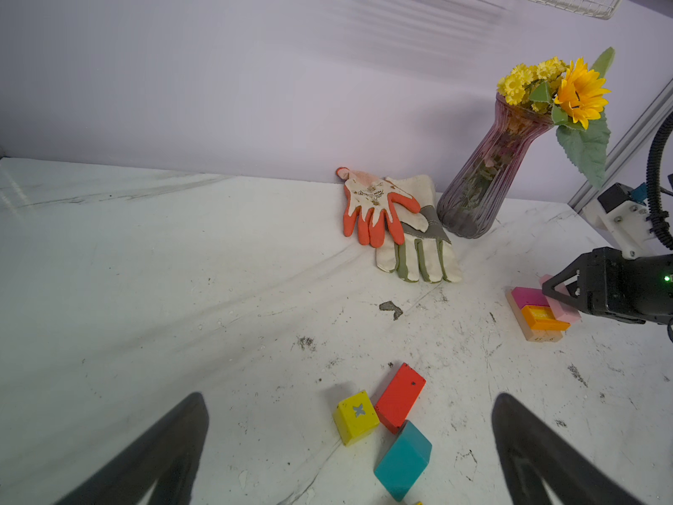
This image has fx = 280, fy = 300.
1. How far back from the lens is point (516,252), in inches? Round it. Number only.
20
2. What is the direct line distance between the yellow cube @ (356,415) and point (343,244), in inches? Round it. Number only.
9
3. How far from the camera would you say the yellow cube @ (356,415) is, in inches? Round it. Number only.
10
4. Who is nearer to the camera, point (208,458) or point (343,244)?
point (208,458)
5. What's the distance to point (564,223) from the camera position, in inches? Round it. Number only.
25
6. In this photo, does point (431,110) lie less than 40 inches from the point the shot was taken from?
Yep.
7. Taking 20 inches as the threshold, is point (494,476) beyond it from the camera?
Nope.
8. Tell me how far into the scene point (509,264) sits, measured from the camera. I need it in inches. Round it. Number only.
19
